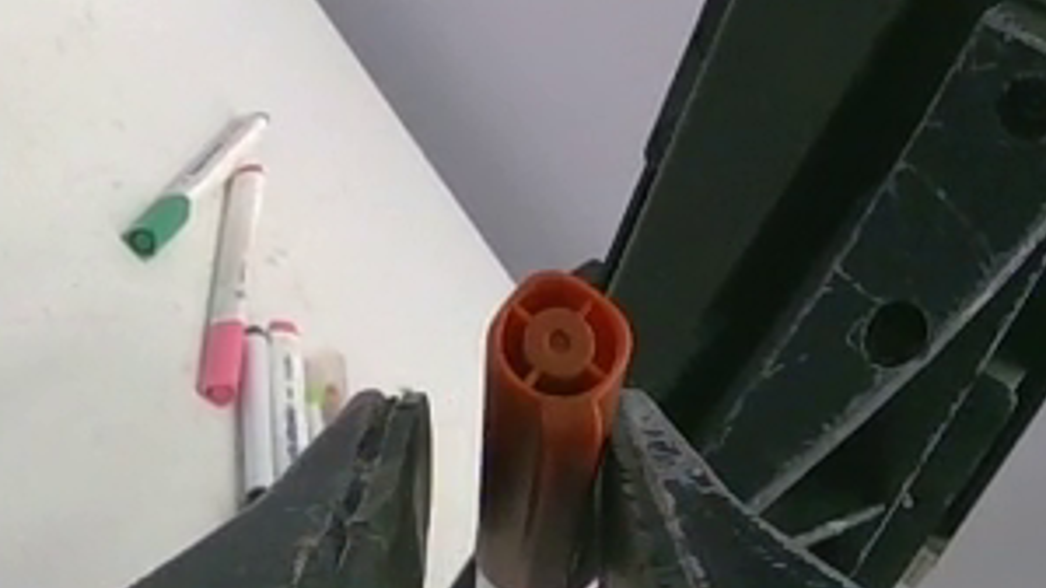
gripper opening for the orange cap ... 0.011 m
